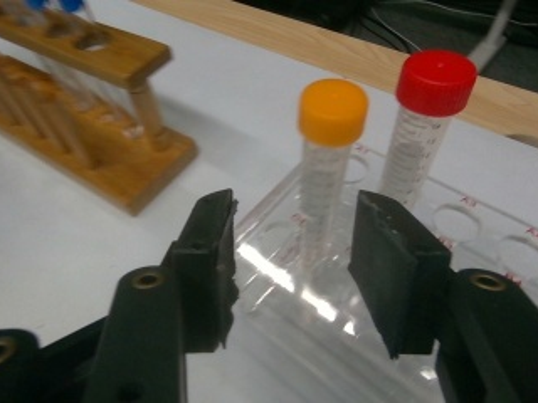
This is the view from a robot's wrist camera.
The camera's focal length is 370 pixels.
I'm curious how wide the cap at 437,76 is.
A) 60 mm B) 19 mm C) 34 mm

B

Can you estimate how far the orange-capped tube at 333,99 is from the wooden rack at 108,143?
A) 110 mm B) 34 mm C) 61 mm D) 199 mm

D

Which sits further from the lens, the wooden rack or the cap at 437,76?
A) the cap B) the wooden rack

B

